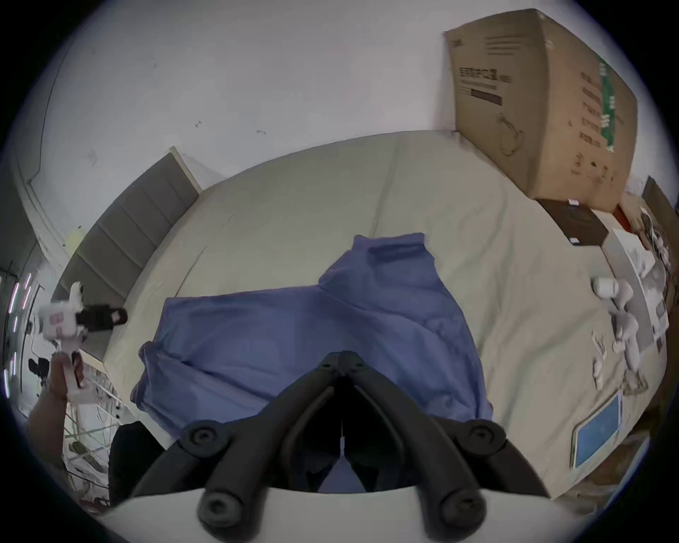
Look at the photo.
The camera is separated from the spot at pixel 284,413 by 5.6cm.
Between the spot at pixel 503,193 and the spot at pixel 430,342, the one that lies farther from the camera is the spot at pixel 503,193.
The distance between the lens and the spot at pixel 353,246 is 35.4cm.
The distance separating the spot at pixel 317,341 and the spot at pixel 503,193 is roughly 52.9cm.
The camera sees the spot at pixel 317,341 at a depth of 26.0cm.
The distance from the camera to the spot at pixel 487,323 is 21.8cm.
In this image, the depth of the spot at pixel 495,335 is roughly 20.4cm.
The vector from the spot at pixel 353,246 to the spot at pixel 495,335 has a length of 26.8cm.
